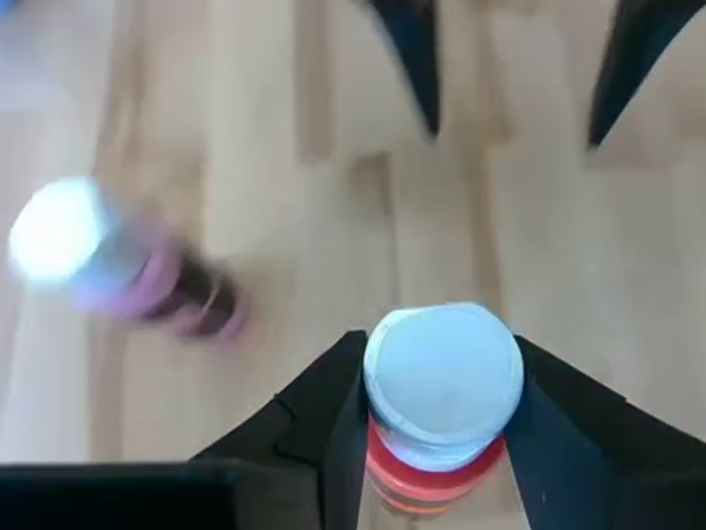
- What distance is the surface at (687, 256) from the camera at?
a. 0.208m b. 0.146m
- a
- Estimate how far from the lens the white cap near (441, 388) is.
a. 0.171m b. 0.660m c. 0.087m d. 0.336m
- c
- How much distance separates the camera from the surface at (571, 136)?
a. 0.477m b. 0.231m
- b
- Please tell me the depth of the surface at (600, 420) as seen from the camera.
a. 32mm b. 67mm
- b
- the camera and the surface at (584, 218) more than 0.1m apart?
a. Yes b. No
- a
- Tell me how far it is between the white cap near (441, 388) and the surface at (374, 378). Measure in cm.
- 1.1cm
